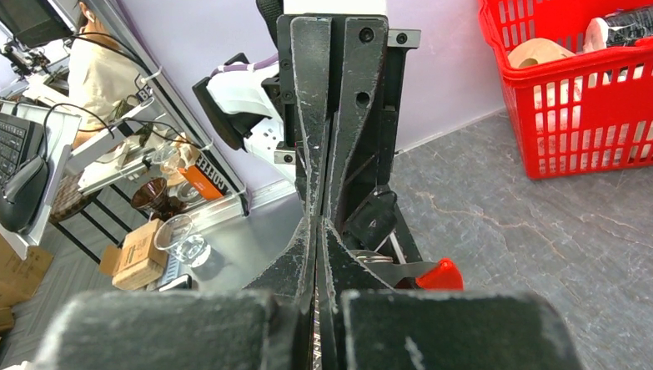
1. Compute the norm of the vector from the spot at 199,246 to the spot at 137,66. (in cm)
approx. 37.3cm
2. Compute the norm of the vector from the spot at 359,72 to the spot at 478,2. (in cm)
approx. 62.2cm
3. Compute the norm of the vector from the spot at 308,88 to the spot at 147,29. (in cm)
approx. 56.5cm
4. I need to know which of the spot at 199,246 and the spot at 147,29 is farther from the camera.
the spot at 199,246
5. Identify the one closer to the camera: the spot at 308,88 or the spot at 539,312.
the spot at 539,312
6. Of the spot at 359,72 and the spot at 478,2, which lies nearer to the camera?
the spot at 359,72
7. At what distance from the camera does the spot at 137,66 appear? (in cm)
approx. 62.2cm
